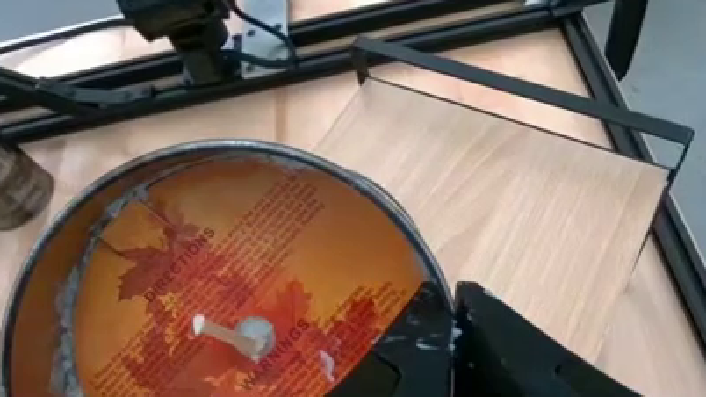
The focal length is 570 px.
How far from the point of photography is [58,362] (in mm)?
133

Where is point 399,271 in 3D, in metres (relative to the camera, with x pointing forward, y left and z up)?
(0.122, -0.010, -0.016)

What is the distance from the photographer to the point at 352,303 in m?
0.13

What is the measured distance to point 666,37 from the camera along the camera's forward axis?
1.61 m

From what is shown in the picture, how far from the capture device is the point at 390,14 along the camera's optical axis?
613 millimetres

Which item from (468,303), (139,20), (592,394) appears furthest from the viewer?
(139,20)

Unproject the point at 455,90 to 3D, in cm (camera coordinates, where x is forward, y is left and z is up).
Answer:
(37.5, -6.9, 7.1)

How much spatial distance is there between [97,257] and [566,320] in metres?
0.21

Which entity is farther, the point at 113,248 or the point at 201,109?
the point at 201,109

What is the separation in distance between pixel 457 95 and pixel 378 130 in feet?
0.20

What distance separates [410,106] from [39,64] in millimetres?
551

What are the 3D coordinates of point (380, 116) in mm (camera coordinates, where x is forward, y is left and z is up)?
(364, -18, 52)

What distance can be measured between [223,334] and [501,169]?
0.23m

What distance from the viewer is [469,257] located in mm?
297

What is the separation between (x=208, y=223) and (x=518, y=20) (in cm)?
51.4

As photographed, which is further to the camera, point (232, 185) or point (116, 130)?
point (116, 130)

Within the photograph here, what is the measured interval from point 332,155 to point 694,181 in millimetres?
1293

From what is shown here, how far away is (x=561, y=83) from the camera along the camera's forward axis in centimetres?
53.0

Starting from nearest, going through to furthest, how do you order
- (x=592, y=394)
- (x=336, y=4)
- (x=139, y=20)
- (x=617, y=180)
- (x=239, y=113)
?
(x=592, y=394), (x=617, y=180), (x=139, y=20), (x=239, y=113), (x=336, y=4)

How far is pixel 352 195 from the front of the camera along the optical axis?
125 mm

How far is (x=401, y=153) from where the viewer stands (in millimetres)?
344

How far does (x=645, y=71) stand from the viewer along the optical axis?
1554 mm

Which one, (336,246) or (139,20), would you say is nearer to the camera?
(336,246)
